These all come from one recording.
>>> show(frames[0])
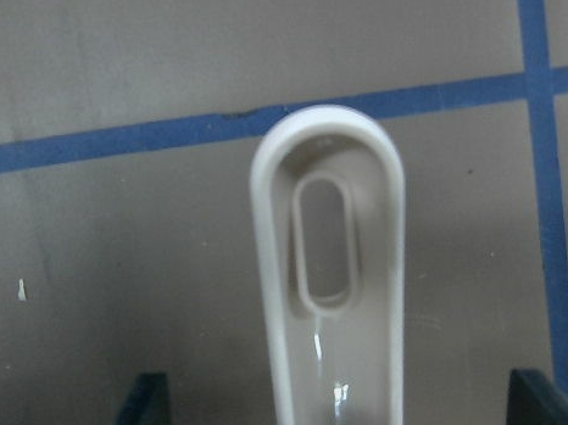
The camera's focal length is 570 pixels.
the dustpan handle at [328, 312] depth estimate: 212 mm
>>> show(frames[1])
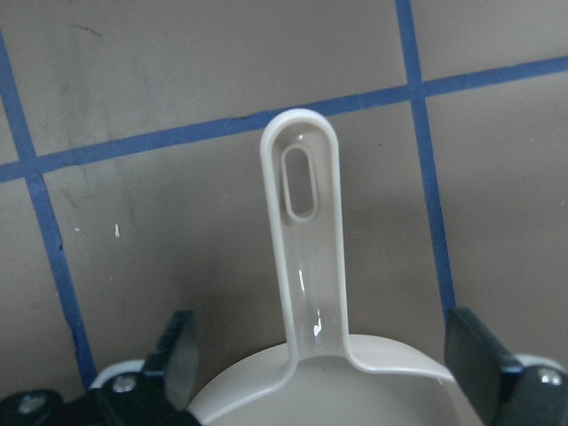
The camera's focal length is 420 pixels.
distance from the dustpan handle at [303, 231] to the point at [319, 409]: 149 mm
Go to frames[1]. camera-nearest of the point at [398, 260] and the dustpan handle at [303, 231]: the dustpan handle at [303, 231]
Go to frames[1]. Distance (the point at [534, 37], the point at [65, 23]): 287 mm
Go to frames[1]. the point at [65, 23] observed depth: 238 mm
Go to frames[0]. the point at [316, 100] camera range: 208 mm
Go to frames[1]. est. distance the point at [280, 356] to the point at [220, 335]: 41 mm
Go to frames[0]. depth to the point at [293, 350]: 213 mm
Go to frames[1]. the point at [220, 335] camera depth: 265 mm
